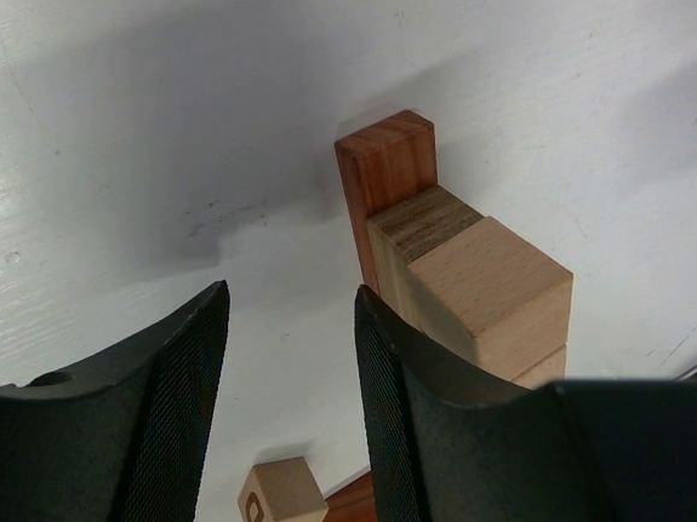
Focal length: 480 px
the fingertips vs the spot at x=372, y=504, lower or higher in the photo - Higher.
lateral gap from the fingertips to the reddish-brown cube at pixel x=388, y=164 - Right 3.1 centimetres.
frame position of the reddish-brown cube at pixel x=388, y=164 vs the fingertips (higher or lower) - Higher.
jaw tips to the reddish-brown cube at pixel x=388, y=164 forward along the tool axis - 3.1 centimetres.
